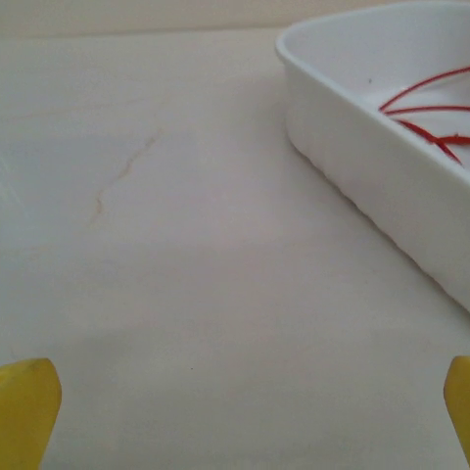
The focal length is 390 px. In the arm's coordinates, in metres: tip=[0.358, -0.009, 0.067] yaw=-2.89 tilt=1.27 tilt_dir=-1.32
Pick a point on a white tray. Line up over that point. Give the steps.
White tray: at (457, 219)
Spot straight below the gripper: (252, 451)
Offset right in the picture ≈ 0.075 m
Offset up in the picture ≈ 0.059 m
Picture right, in the arm's axes = (cos(yaw), sin(yaw)) = (cos(-2.89), sin(-2.89)) = (-0.969, -0.249)
Picture up, in the arm's axes = (-sin(yaw), cos(yaw)) = (0.249, -0.969)
Move = offset right * picture right + offset up * picture up = 0.075 * (-0.969, -0.249) + 0.059 * (0.249, -0.969) = (-0.058, -0.076) m
Goal = tip + move = (0.358, -0.009) + (-0.058, -0.076) = (0.300, -0.085) m
Length of the move = sqrt((-0.058)^2 + (-0.076)^2) = 0.096 m
Lined up already (within 0.02 m)? 0.096 >= 0.02, so no
